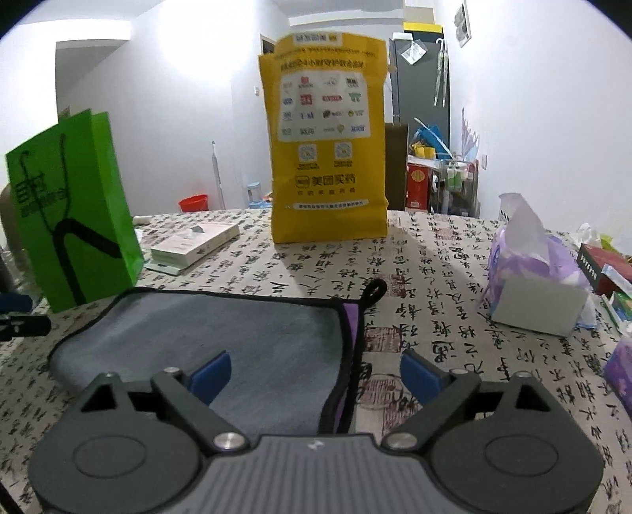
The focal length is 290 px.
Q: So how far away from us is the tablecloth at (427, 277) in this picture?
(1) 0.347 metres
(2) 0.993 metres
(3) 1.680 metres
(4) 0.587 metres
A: 1
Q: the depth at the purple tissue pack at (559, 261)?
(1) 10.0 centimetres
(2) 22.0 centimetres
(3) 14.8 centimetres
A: 2
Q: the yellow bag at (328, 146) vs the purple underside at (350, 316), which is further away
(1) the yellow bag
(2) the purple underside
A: 1
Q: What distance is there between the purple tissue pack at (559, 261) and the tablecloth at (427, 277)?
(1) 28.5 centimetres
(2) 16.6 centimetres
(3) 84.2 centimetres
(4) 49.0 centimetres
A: 2
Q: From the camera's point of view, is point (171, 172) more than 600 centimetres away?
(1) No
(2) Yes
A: 1
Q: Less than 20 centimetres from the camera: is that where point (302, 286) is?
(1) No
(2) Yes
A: 1
